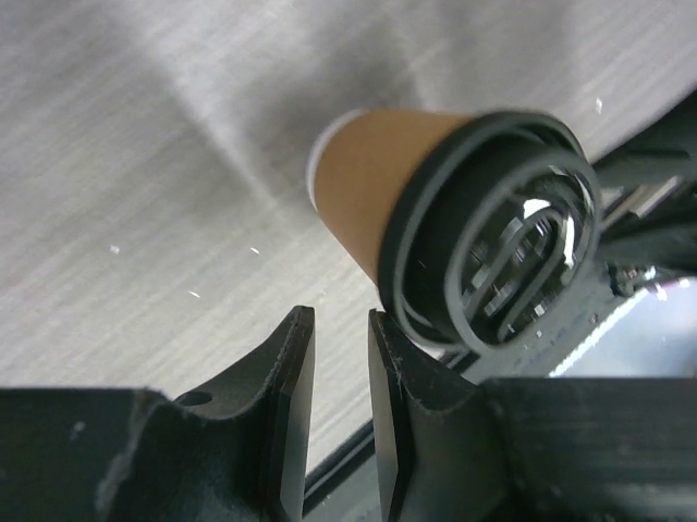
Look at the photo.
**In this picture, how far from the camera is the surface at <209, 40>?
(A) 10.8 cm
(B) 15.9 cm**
B

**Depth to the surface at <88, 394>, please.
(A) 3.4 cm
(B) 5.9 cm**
A

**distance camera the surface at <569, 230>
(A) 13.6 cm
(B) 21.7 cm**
A

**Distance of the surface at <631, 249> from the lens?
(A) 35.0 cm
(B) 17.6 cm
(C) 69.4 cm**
B

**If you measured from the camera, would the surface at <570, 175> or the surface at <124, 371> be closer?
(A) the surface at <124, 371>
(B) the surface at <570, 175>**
B

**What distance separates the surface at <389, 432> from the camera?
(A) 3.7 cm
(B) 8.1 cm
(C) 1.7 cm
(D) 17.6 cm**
B

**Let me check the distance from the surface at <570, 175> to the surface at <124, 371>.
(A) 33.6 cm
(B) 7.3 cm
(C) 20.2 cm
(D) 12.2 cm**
C

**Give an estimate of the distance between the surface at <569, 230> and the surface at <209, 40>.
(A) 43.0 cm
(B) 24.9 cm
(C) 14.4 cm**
C

